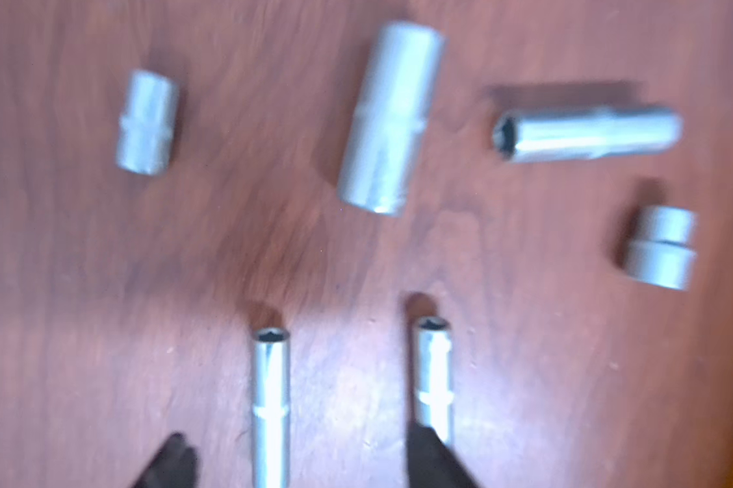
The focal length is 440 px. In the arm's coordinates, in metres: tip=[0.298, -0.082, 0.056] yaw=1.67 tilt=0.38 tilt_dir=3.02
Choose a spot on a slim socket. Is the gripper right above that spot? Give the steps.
Slim socket: at (271, 411)
Where the gripper would land: (295, 355)
Gap right in the picture ≈ -0.008 m
Gap up in the picture ≈ -0.015 m
Picture right, in the arm's axes = (cos(yaw), sin(yaw)) = (cos(1.67), sin(1.67)) = (-0.099, 0.995)
Picture up, in the arm's axes = (-sin(yaw), cos(yaw)) = (-0.995, -0.099)
Move = gap right · picture right + gap up · picture up = -0.008 · (-0.099, 0.995) + (-0.015) · (-0.995, -0.099) = (0.016, -0.006) m
New position = tip + move = (0.298, -0.082) + (0.016, -0.006) = (0.314, -0.088) m
Length of the move = √(0.016² + (-0.006)²) = 0.017 m
Lined up (within 0.02 m)? 0.017 < 0.02, so yes
